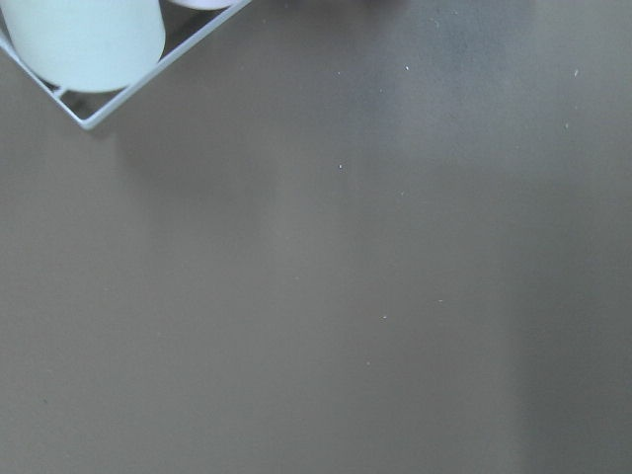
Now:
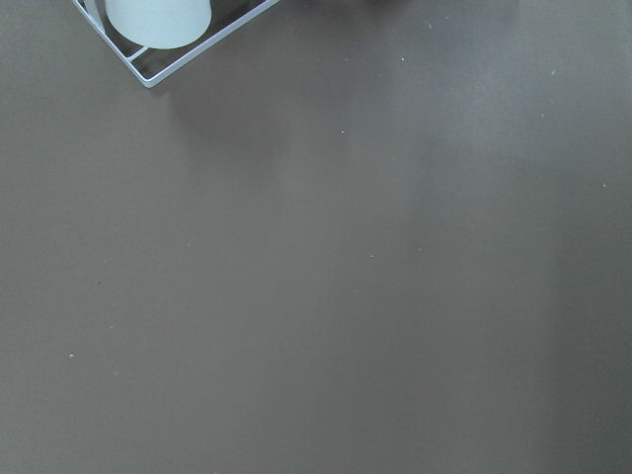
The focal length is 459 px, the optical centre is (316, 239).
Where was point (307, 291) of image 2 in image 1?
[280, 389]
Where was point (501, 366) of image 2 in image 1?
[526, 418]
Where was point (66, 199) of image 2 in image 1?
out of view
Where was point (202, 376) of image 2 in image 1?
out of view
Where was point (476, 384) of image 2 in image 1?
[501, 447]
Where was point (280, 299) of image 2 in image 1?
[248, 407]
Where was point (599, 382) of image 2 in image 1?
out of view
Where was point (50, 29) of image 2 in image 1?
out of view
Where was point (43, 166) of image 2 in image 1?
out of view
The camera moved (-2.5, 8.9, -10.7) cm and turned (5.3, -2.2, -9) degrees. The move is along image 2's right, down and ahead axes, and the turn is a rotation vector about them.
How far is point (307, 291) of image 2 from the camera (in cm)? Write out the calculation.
Same point in image 1: (280, 389)
Lens distortion: small
With the camera's turn undone = (280, 389) rotated by (-5.3, 2.2, 9) degrees = (270, 430)
Shift in y = 430 − 291 = 139 px
Pixels from centre = 430 − 239 = 191 px
Depth = (focal length × move down − pixels from centre × move ahead) ÷ shift = (459 × 8.9 − 191 × (-10.7)) ÷ 139 = (4085.1 − (-2043.7)) ÷ 139 = 6128.8 ÷ 139 = 44.1 cm
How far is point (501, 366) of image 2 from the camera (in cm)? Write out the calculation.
Same point in image 1: (526, 418)
Lens distortion: small
With the camera's turn undone = (526, 418) rotated by (-5.3, 2.2, 9) degrees = (522, 507)
Shift in y = 507 − 366 = 141 px
Pixels from centre = 507 − 239 = 268 px
Depth = (focal length × move down − pixels from centre × move ahead) ÷ shift = (459 × 8.9 − 268 × (-10.7)) ÷ 141 = (4085.1 − (-2867.6)) ÷ 141 = 6952.7 ÷ 141 = 49.3 cm
